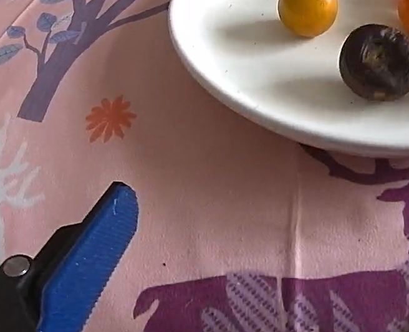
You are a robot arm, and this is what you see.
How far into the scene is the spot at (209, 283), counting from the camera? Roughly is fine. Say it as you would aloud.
Sixteen centimetres
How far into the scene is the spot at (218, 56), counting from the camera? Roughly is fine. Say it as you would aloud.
Twenty-two centimetres
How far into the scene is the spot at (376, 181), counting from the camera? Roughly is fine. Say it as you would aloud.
Seventeen centimetres
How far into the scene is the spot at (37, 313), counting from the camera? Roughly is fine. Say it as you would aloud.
Seven centimetres
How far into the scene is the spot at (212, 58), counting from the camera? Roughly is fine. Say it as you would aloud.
Twenty-two centimetres
